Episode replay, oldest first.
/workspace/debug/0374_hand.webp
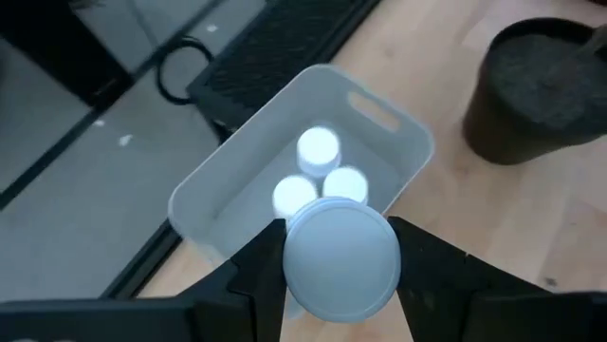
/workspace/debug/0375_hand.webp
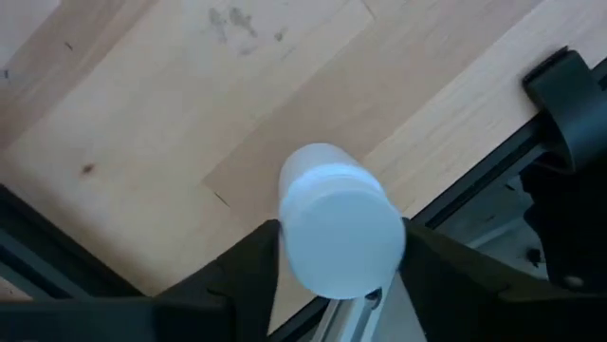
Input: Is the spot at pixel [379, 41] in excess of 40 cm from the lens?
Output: no
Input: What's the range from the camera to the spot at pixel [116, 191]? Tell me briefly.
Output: Maybe 16.2 cm.
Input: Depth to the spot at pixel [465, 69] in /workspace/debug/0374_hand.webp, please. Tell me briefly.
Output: Somewhere near 37.1 cm.
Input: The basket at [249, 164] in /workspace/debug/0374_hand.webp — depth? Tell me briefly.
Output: I'd estimate 30.4 cm.
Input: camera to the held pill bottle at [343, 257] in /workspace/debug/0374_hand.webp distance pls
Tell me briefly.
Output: Close to 8.8 cm.
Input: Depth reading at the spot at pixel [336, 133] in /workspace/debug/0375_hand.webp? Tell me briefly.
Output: Roughly 16.0 cm from the viewpoint.
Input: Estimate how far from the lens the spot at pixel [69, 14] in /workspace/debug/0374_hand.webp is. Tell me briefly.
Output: Around 111.9 cm.
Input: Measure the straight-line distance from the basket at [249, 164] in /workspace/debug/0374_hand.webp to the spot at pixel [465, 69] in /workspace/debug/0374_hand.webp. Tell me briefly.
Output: About 28.5 cm apart.
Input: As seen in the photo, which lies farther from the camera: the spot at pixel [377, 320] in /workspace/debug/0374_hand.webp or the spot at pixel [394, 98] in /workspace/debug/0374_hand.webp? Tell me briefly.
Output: Farther: the spot at pixel [394, 98] in /workspace/debug/0374_hand.webp
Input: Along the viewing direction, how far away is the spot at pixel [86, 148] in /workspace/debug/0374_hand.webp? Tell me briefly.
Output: 135.2 cm or so.
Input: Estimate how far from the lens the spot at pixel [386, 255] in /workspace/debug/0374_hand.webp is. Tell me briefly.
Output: 8.9 cm or so.
